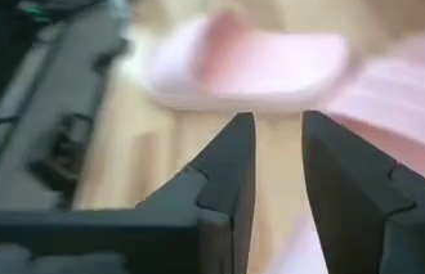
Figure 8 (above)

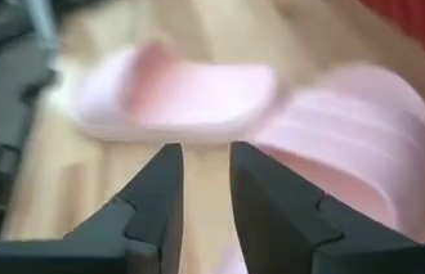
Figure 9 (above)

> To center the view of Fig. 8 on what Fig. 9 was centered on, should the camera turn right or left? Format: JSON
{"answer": "right"}
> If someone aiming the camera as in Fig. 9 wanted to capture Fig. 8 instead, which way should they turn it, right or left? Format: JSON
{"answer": "left"}
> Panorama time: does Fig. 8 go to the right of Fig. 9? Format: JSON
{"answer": "no"}
